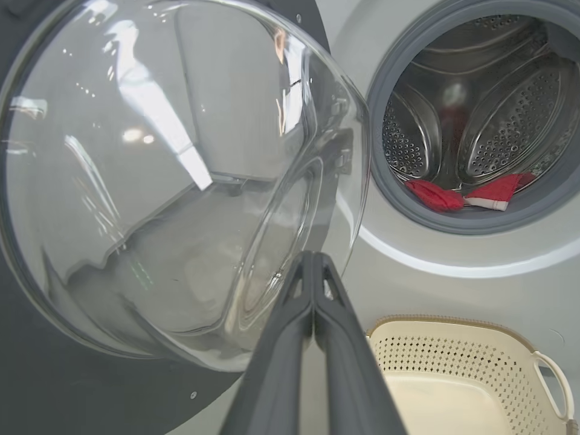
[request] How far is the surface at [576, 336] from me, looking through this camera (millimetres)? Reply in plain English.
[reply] Estimated at 452 millimeters.
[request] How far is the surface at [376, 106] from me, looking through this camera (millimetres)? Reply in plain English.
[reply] Estimated at 414 millimeters.
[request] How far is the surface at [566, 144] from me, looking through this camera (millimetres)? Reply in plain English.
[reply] Estimated at 375 millimeters.
